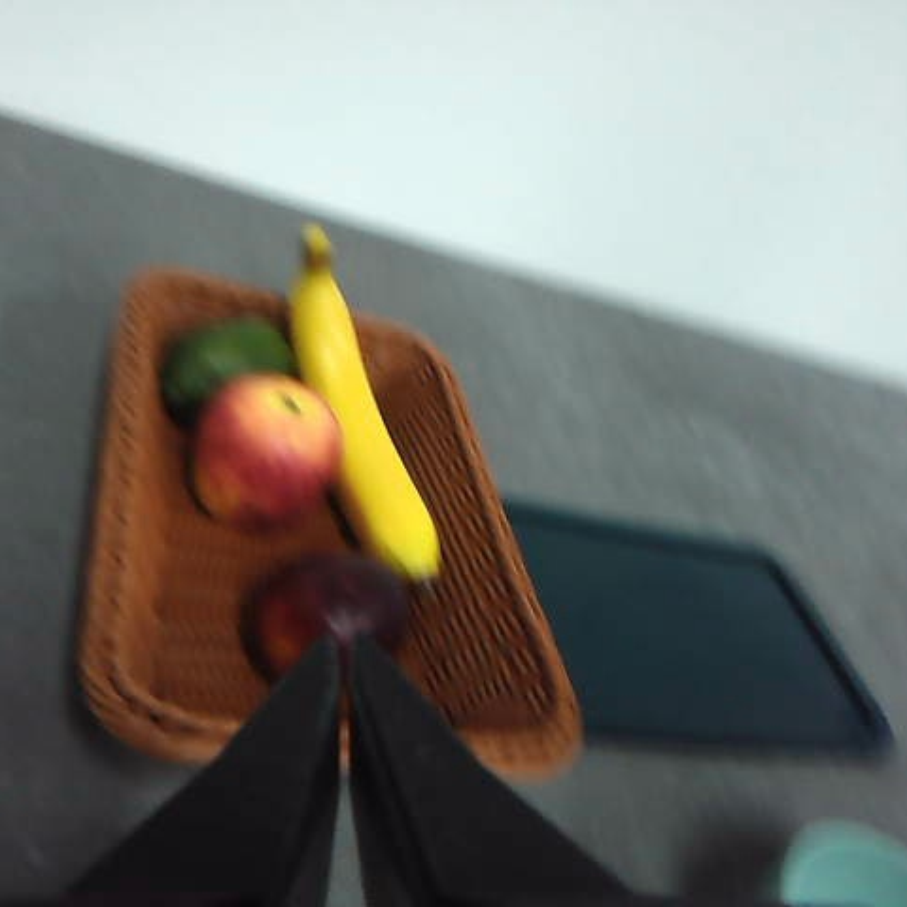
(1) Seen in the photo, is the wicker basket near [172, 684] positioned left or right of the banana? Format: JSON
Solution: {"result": "left"}
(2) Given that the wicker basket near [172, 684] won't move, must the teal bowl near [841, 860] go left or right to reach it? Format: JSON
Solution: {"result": "left"}
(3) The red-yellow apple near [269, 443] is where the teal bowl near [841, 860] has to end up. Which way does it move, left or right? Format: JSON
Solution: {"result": "left"}
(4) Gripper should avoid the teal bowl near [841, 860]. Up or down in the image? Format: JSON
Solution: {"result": "up"}
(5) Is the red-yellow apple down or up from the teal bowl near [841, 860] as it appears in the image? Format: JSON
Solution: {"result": "up"}
